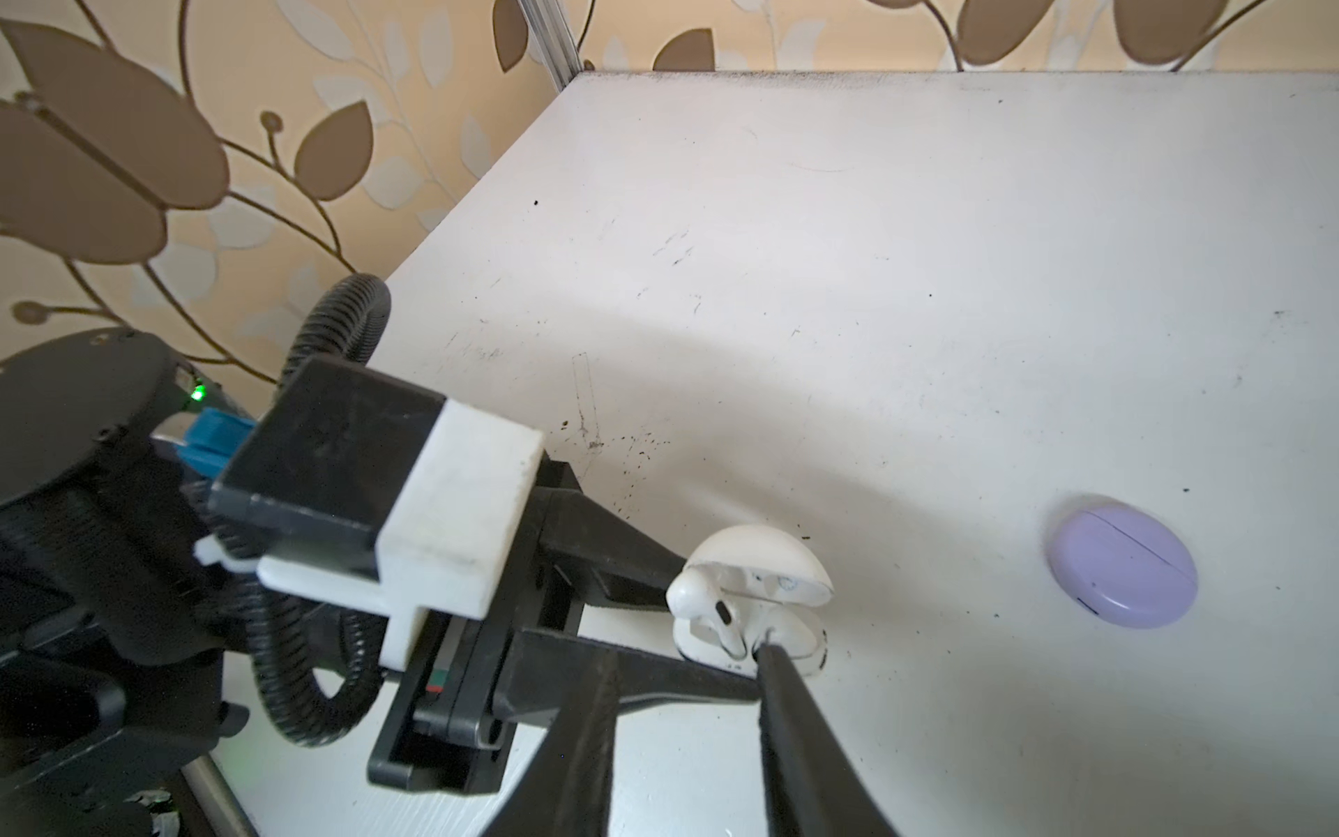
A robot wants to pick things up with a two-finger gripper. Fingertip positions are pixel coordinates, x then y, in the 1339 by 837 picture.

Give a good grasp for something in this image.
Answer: [[1047, 499], [1190, 651]]

